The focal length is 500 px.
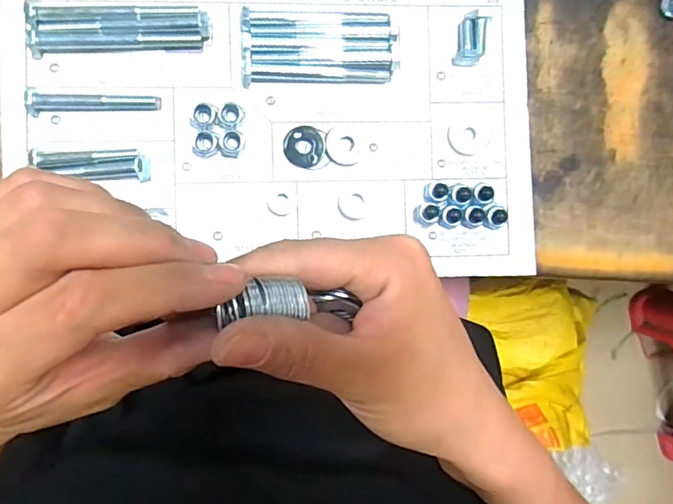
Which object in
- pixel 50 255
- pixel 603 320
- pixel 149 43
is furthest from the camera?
pixel 603 320

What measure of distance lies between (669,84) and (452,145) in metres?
0.18

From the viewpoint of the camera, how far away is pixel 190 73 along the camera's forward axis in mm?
350

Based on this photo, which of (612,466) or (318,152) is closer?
(318,152)

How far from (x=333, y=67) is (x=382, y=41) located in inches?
1.59

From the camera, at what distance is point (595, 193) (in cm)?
39.6

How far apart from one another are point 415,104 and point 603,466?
1147 mm

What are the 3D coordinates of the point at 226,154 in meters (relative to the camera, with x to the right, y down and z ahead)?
(-0.080, -0.070, 0.352)

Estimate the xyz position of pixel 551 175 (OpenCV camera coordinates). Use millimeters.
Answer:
(165, -59, 390)

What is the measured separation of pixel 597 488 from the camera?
1.18m

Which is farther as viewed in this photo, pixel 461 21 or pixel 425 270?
pixel 461 21

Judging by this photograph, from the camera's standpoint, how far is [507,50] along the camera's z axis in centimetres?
37.9

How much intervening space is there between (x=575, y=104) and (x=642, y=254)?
12.9 cm

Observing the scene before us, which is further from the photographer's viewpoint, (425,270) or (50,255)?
(425,270)

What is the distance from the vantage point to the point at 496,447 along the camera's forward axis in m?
0.20

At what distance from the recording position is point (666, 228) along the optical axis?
1.316 feet

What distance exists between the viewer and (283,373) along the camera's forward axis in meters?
0.16

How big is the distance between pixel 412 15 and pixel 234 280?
11.73 inches

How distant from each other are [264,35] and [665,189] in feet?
1.09

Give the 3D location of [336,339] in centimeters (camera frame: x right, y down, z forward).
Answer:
(0.0, 2.9, 16.6)

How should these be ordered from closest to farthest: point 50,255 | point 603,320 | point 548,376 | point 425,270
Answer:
point 50,255 < point 425,270 < point 548,376 < point 603,320

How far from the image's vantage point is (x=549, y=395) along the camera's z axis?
0.98 meters

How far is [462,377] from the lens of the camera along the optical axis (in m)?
0.19
